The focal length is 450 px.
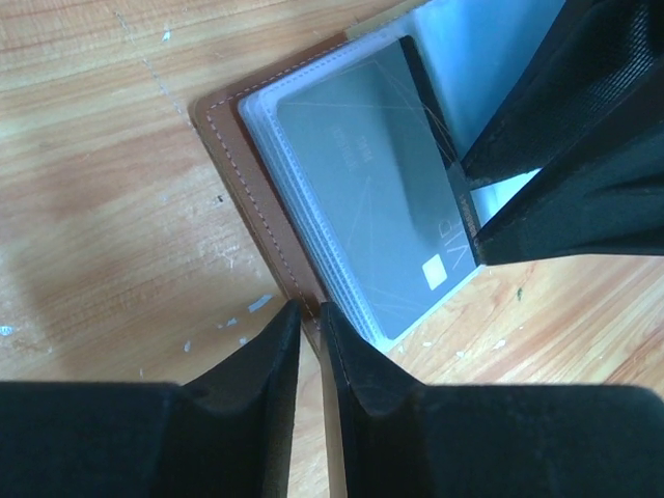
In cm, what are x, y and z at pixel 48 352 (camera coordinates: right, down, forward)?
(-7.6, 2.8, 11.5)

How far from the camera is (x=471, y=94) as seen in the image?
0.529 ft

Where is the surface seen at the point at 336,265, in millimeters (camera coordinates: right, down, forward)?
(1, 5, 141)

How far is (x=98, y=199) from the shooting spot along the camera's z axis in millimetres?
117

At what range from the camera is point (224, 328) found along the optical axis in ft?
0.46

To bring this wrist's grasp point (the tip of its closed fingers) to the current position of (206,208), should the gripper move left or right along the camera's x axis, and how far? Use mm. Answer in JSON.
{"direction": "left", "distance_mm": 29}

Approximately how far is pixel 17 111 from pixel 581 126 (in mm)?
162

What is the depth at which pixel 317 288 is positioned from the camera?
0.15 metres

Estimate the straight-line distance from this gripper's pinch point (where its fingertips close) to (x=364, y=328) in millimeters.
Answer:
20

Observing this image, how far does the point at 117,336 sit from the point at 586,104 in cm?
15.5

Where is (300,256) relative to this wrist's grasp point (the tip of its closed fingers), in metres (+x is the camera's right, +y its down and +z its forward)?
(-0.002, -0.018, -0.005)

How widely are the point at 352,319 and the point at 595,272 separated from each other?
169 mm

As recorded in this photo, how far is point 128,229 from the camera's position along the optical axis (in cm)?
12.2

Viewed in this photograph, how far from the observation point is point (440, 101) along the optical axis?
0.507ft

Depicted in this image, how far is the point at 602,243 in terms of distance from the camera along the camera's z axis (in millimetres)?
129

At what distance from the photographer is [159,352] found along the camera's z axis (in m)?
0.13

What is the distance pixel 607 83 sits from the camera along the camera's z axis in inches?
5.30

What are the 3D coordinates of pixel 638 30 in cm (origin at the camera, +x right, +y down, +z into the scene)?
(8.2, -5.8, 12.3)

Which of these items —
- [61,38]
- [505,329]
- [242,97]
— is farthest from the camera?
[505,329]

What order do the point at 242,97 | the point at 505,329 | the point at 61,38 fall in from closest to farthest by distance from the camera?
the point at 61,38, the point at 242,97, the point at 505,329

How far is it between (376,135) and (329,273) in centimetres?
4.6

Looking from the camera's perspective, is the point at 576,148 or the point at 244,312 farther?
the point at 244,312

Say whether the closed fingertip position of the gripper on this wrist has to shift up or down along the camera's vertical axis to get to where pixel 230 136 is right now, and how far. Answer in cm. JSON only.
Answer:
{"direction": "up", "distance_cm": 5.3}

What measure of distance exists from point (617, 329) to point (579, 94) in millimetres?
187

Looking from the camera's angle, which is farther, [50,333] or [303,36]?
[303,36]

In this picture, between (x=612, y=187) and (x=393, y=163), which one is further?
(x=393, y=163)

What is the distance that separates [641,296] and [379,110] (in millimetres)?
233
